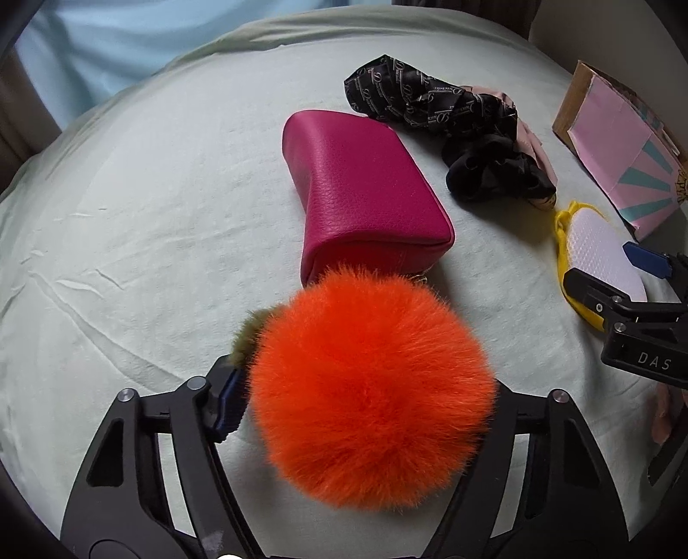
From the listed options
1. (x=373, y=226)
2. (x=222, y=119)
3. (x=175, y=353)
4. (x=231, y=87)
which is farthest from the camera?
(x=231, y=87)

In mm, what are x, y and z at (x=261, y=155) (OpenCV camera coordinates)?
(-57, -82, 170)

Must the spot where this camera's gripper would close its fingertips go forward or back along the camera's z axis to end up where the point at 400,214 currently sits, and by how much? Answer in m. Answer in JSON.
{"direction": "back", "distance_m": 0.033}

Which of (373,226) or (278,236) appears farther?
(278,236)

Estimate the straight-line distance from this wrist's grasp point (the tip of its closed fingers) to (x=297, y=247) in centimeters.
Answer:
5.4

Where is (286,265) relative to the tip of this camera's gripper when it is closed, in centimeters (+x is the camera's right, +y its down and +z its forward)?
(-2.9, -3.7, 0.7)

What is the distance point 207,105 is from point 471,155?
256 mm

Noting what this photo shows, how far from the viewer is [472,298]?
126 mm

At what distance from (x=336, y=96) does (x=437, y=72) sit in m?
0.17

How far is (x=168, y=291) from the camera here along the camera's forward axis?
129 mm

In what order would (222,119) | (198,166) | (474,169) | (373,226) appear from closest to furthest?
1. (373,226)
2. (474,169)
3. (198,166)
4. (222,119)

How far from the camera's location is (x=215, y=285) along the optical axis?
0.13 meters

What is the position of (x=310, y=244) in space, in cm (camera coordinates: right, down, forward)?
(-1.1, -0.9, 9.4)

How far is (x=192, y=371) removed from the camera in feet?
0.36

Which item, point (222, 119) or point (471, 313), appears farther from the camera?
point (222, 119)

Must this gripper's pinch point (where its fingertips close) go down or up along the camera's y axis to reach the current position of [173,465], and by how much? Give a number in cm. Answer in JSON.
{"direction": "down", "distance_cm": 6.6}

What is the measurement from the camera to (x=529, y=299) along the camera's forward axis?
0.410 ft

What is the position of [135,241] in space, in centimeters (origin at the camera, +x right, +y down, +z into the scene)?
(-14.7, -2.1, 14.4)

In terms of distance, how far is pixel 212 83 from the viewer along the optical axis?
24.6cm

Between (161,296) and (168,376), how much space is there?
48 millimetres

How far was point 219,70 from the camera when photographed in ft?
0.91

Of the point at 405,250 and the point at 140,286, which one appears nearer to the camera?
the point at 405,250

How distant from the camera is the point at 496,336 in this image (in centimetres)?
11.6

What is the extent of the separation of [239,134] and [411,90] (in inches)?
5.33

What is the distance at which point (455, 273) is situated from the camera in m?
0.13

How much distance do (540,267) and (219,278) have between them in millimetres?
196

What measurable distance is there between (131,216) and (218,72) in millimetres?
279
